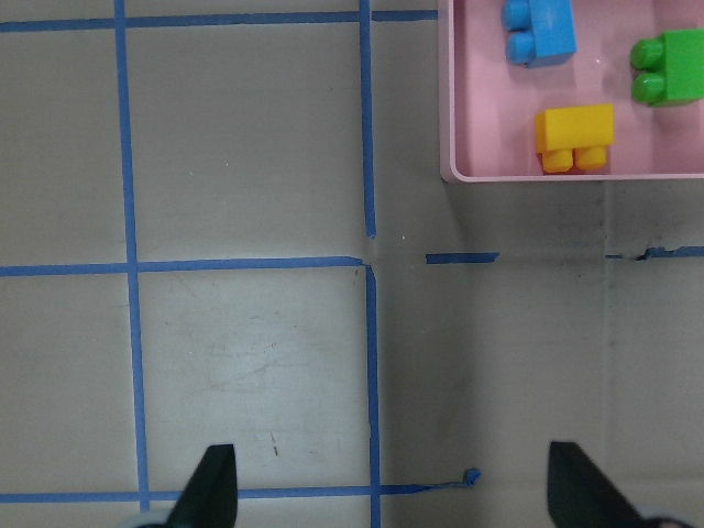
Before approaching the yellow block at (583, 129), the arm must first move 19.5 cm right and 14.7 cm up.
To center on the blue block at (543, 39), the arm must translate right.
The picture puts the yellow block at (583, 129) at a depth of 46.9 cm.
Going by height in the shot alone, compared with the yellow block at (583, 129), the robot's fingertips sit lower.
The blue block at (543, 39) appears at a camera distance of 46.5 cm.
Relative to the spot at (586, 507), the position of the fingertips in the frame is higher.
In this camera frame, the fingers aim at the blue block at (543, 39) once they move up.
